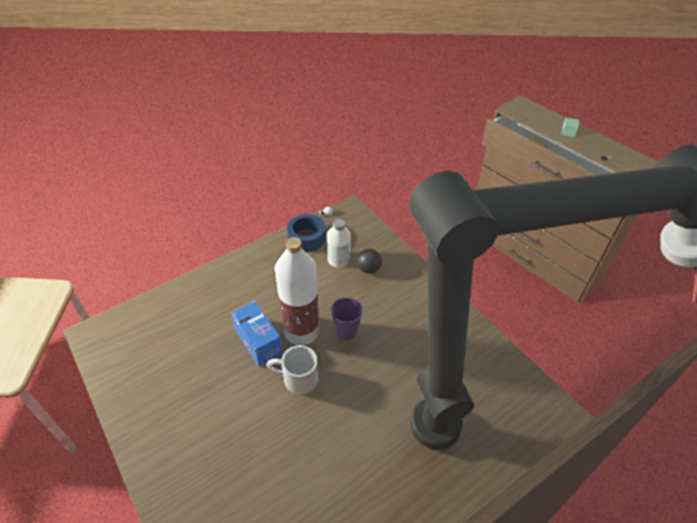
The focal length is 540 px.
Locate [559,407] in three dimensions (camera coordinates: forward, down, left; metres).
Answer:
(1.211, 0.319, -0.462)

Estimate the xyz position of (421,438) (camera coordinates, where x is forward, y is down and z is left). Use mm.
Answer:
(1127, 364, -150)

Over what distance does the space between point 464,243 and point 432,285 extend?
0.12m

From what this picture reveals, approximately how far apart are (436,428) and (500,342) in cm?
31.3

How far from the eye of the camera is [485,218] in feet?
2.09

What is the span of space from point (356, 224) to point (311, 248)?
0.17 meters

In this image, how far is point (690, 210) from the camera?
2.593 feet

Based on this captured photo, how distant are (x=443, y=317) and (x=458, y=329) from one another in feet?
0.14

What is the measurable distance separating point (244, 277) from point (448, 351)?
72.4cm

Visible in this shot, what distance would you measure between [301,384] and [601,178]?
0.73 metres

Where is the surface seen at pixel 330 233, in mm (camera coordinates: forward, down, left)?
(1408, -72, 46)

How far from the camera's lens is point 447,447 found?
1.14 m

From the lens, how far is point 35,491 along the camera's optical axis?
1816 millimetres

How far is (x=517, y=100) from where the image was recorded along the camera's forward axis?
2.23 meters

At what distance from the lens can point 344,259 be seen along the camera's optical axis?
1.46 meters

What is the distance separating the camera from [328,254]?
147.2 cm

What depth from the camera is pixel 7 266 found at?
2489 mm

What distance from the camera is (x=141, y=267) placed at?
249.3 centimetres
